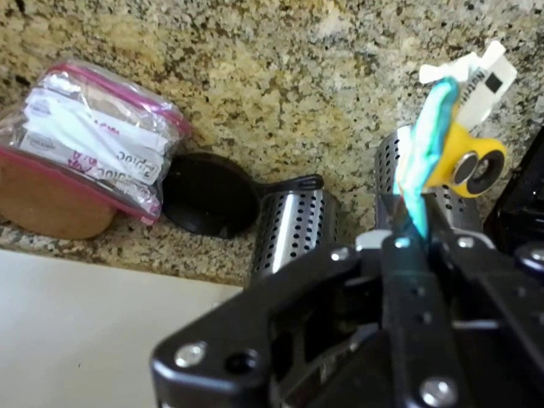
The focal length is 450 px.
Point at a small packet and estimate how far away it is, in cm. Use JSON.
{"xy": [90, 125], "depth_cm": 52.0}
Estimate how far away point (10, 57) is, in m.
0.548
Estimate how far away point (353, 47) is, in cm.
50.9
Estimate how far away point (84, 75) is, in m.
0.523
